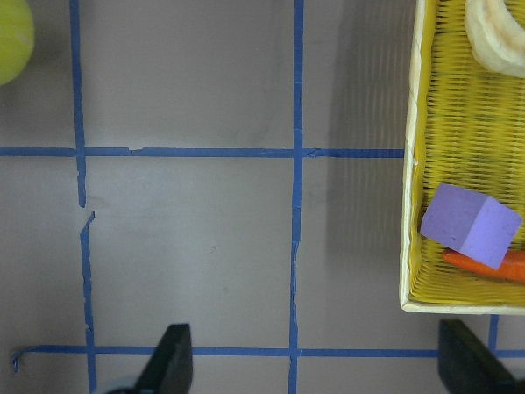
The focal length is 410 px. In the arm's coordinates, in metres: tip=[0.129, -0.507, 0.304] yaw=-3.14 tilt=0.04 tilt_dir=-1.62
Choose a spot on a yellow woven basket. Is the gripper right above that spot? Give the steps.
Yellow woven basket: at (484, 130)
Going straight down, the gripper lands at: (294, 217)
Gap right in the image ≈ 0.208 m
Gap up in the image ≈ 0.094 m
Image right, in the arm's axes = (cos(yaw), sin(yaw)) = (cos(-3.14), sin(-3.14)) = (-1.000, -0.002)
Image up, in the arm's axes = (-sin(yaw), cos(yaw)) = (0.002, -1.000)
Move = gap right · image right + gap up · image up = 0.208 · (-1.000, -0.002) + 0.094 · (0.002, -1.000) = (-0.208, -0.094) m
Goal = tip + move = (0.129, -0.507) + (-0.208, -0.094) = (-0.079, -0.601) m
Distance to move = √((-0.208)² + (-0.094)²) = 0.228 m
Lined up (within 0.02 m)? 0.228 ≥ 0.02, so no
